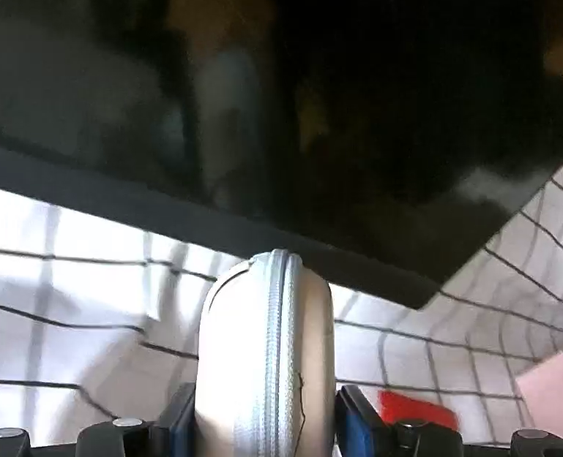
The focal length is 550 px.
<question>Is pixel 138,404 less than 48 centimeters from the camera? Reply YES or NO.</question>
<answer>YES</answer>
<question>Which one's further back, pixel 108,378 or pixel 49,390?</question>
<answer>Pixel 108,378</answer>
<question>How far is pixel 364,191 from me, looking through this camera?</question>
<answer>Approximately 19.4 centimeters</answer>
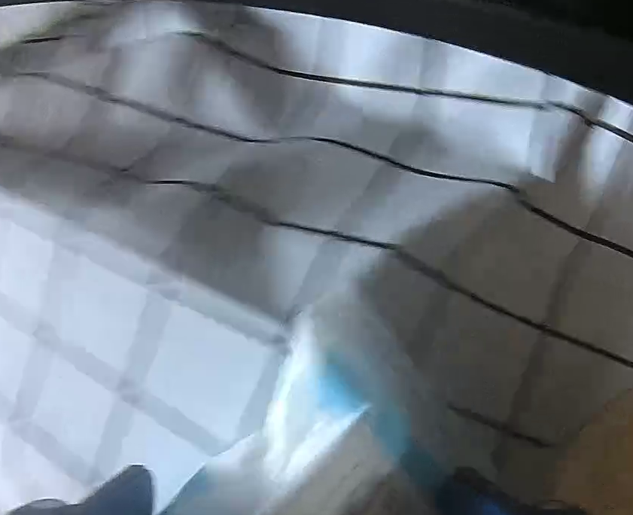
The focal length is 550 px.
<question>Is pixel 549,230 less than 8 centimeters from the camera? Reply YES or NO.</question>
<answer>NO</answer>
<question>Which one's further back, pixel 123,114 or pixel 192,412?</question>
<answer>Pixel 123,114</answer>
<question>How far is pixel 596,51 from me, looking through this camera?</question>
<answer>Approximately 10.6 centimeters</answer>
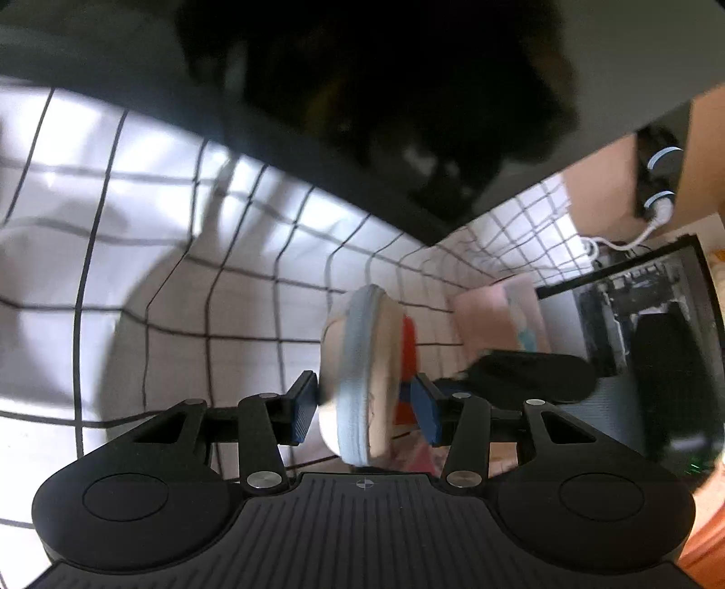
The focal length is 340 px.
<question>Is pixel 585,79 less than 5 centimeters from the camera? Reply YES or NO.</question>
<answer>NO</answer>
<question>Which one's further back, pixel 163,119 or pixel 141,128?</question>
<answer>Pixel 141,128</answer>
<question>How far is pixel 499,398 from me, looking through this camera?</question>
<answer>Approximately 18.7 centimeters</answer>
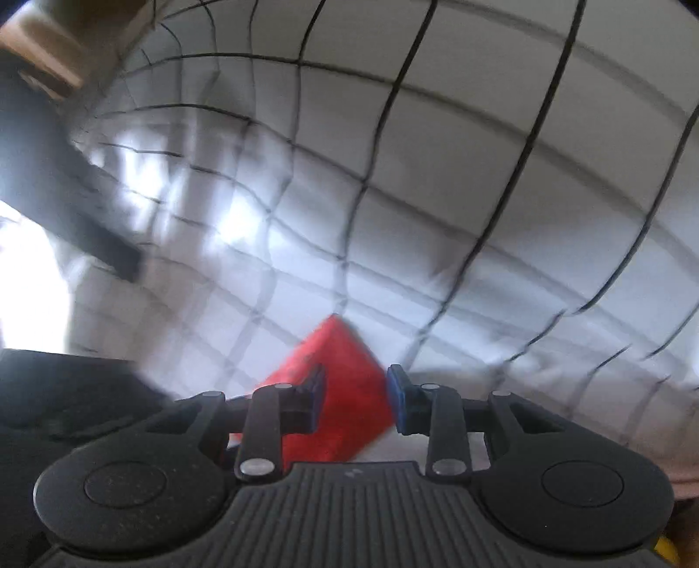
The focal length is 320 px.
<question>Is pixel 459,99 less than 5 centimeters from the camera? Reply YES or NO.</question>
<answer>NO</answer>
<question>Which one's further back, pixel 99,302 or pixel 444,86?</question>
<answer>Pixel 99,302</answer>
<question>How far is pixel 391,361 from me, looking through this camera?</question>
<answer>Approximately 15.0 centimeters</answer>
